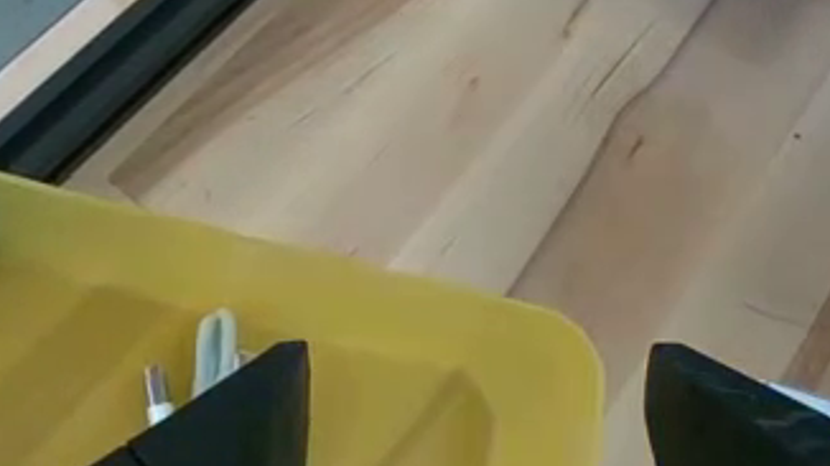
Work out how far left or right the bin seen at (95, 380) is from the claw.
left: 10.4cm

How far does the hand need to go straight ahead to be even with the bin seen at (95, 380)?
12.0cm

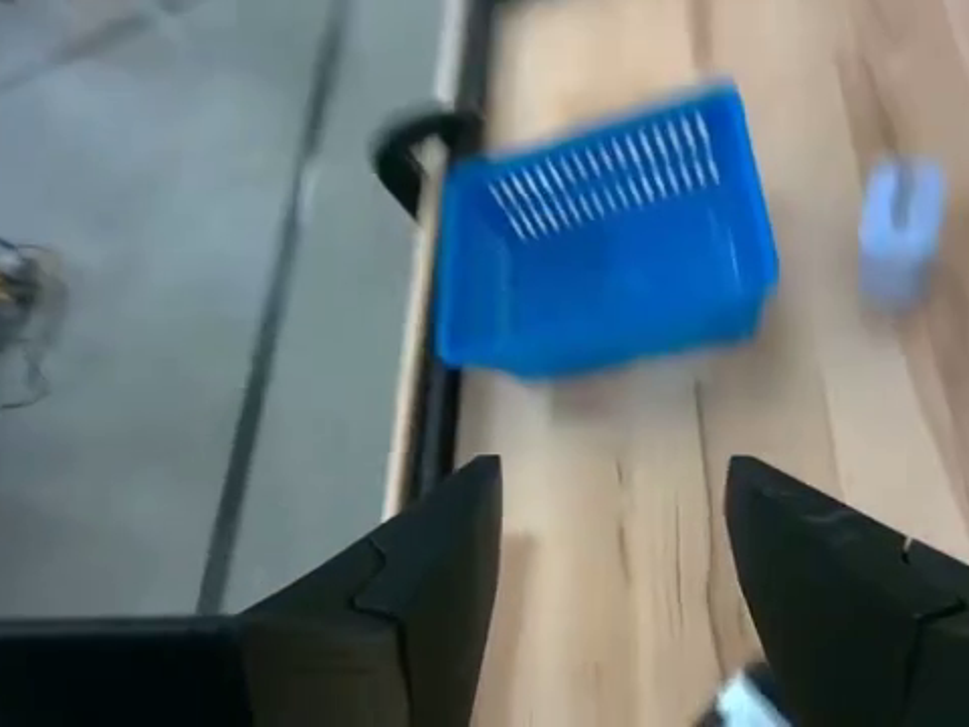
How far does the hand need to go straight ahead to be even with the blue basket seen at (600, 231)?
26.8cm

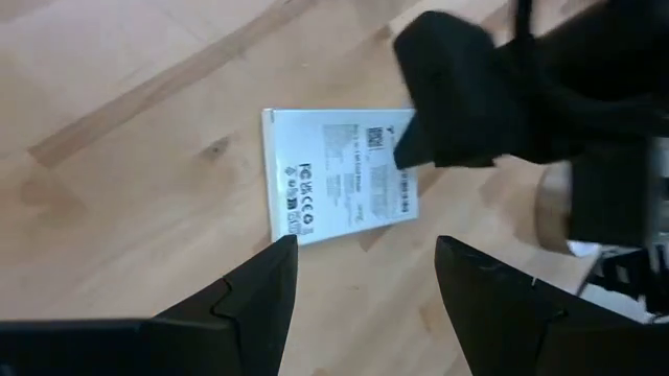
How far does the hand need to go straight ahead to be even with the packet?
11.7cm

